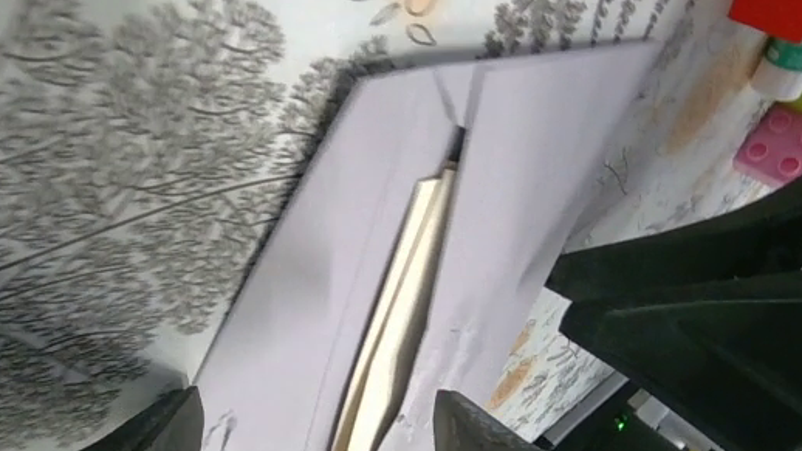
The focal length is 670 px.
For the next grasp on the envelope at (538,104), shift left or shift right? Tell me briefly.
I'd say right.
Along the gripper's pointing direction, how far is the fingertip plane from the envelope at (538,104), in centimetres? Tell me briefly.
Approximately 7.4 cm.
